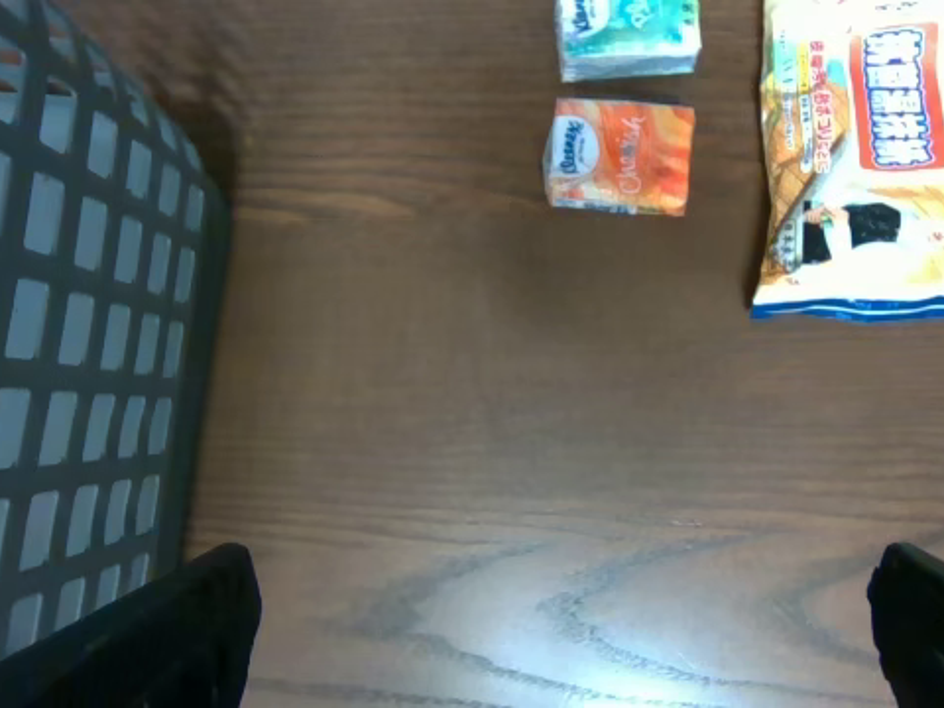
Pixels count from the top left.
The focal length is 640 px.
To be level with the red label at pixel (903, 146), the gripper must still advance 0.25 meters.
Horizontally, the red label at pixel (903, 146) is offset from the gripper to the right.
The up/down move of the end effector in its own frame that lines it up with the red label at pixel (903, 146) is 0.03 meters up.
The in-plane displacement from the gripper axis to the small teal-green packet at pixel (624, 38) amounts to 0.04 meters right and 0.07 meters up.
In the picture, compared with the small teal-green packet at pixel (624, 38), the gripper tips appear lower.
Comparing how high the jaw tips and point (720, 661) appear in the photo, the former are higher.
